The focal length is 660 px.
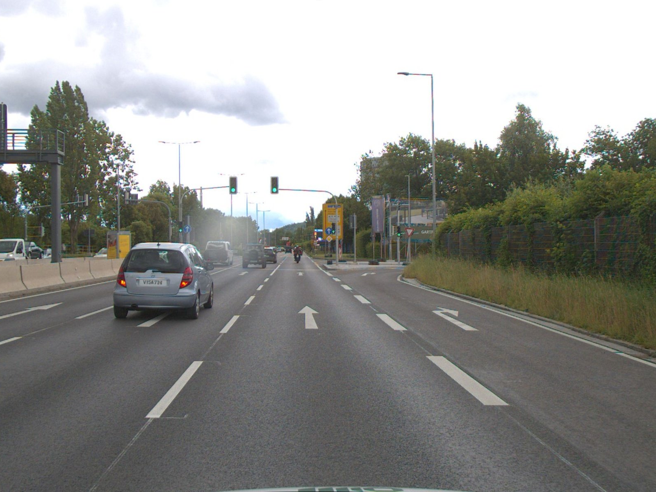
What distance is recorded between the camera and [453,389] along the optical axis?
7414 mm

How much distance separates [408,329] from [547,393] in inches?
214

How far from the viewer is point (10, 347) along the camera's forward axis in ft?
32.4

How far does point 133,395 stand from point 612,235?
15.0 metres

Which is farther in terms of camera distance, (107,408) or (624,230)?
(624,230)

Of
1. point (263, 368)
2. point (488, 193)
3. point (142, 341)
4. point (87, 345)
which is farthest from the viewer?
point (488, 193)

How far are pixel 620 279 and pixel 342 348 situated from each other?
826cm

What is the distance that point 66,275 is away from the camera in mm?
24591

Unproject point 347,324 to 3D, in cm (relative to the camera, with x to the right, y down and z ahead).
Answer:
(41, 153, 1360)

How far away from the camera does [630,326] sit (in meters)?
12.1

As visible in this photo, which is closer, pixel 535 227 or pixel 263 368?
pixel 263 368

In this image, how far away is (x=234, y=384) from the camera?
292 inches

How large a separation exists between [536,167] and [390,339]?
219 ft

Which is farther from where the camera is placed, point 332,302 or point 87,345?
point 332,302

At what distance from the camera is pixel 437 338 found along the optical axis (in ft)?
38.1

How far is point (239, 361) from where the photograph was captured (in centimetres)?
906

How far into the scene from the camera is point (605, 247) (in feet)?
60.5

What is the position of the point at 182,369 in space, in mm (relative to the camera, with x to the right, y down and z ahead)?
(-1829, 1480, 8309)

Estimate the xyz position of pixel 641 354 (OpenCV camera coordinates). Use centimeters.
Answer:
(491, 163, 1049)

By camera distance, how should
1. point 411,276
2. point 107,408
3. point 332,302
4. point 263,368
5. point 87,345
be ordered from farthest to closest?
point 411,276 → point 332,302 → point 87,345 → point 263,368 → point 107,408

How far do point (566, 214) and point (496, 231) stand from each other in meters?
7.01

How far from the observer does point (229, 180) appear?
5137 cm

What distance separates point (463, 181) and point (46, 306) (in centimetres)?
6597
